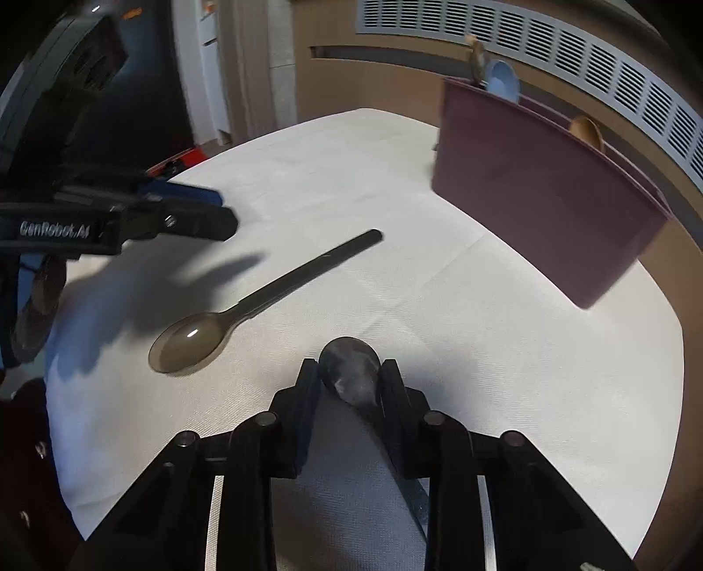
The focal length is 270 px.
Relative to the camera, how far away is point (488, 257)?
172mm

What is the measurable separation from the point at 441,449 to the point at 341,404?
6.0 cm

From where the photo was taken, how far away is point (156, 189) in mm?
123

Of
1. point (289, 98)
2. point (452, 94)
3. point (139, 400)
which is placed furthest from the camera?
point (289, 98)

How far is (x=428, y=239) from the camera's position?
18.0cm

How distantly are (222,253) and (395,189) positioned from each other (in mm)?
148

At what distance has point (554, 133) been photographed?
0.10m

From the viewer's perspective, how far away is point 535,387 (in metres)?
0.12

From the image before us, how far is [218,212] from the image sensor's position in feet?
0.40

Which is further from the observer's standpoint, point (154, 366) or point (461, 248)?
point (461, 248)

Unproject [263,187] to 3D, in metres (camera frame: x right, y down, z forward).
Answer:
(-0.077, -0.100, 0.221)

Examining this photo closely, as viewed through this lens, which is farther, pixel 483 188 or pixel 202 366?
pixel 483 188

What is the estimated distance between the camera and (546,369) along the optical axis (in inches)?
4.80

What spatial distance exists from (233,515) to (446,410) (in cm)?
10.1

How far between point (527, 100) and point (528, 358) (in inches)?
8.25

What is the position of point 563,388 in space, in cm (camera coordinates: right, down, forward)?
(12.4, 5.2, 11.4)

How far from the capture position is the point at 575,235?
5.01 inches
